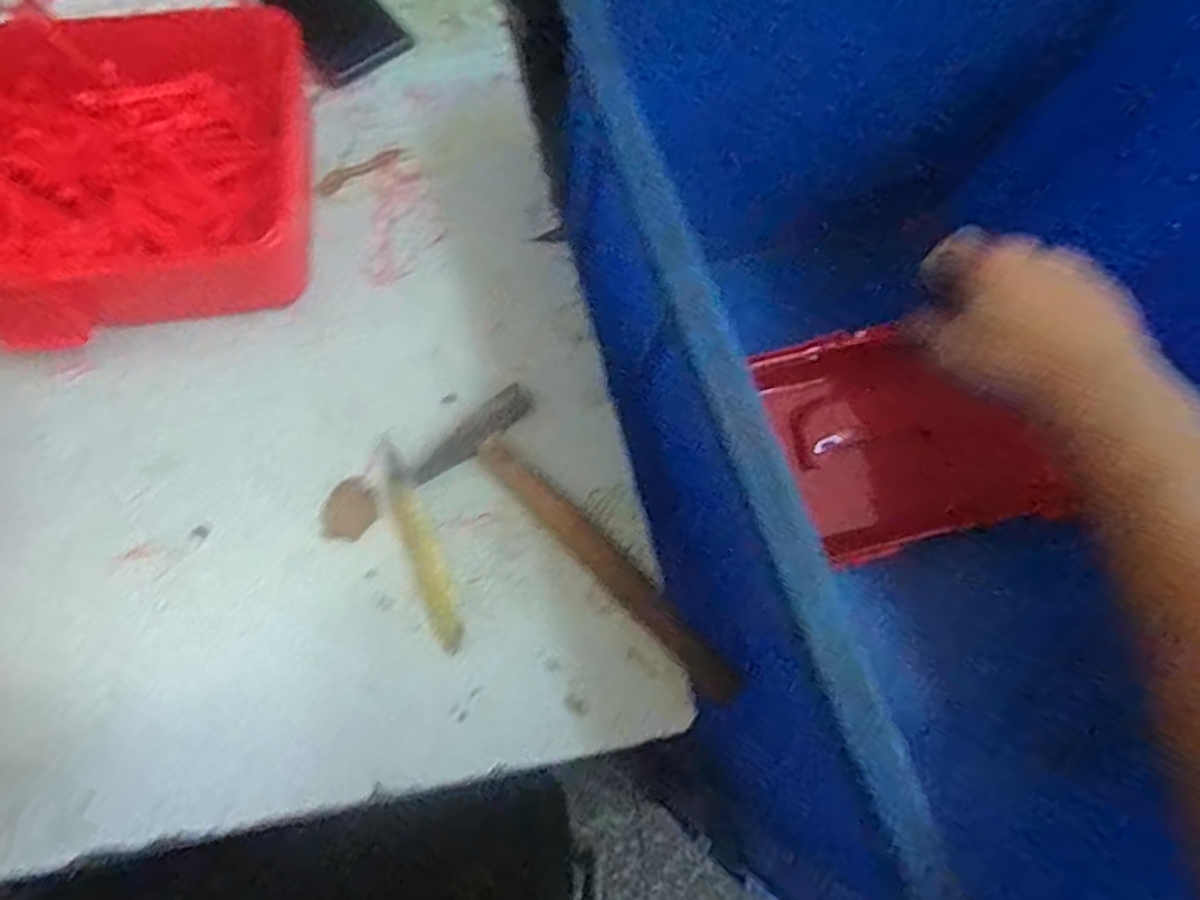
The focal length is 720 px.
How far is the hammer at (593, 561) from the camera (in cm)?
44.5
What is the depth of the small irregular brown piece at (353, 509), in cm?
45.8
